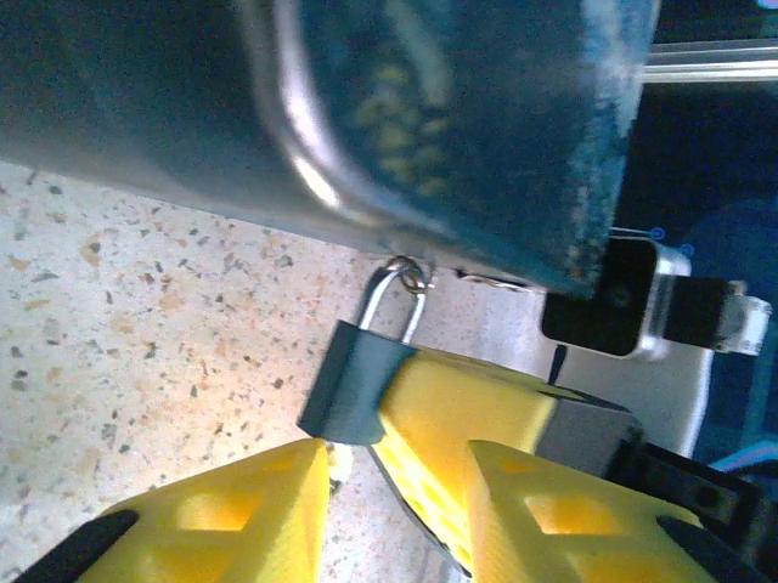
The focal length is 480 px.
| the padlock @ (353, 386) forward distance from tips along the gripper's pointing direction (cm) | 1.8 |
